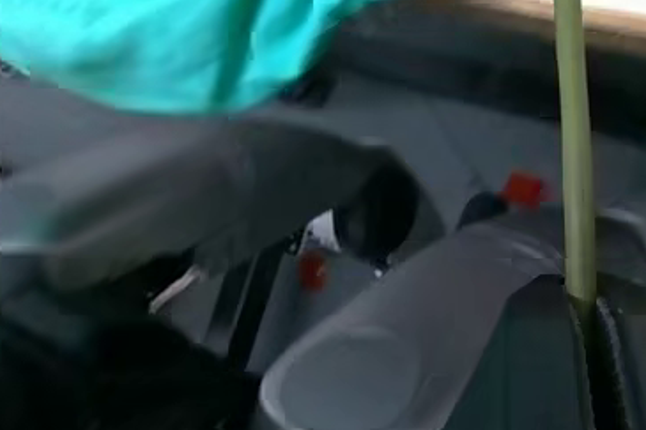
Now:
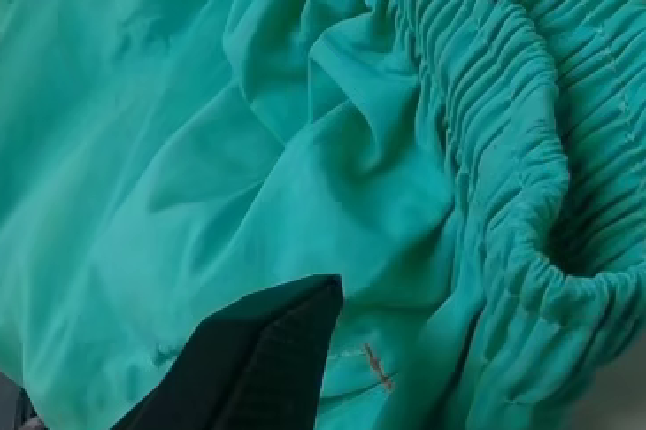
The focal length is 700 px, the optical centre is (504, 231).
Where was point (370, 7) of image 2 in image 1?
out of view
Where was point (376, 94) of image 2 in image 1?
out of view
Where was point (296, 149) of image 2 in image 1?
out of view
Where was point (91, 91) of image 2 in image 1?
out of view
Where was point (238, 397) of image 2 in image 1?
on the gripper
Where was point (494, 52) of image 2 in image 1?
out of view
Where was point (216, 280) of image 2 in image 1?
out of view
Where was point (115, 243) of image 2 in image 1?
out of view
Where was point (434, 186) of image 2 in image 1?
out of view
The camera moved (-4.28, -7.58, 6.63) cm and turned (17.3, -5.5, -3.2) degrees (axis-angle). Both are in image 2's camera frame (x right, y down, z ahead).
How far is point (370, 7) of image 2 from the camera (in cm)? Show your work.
Same point in image 1: out of view, so can't triangulate
Estimated depth ≈ 13.3 cm
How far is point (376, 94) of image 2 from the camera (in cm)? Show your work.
Same point in image 1: out of view, so can't triangulate
Estimated depth ≈ 12.5 cm
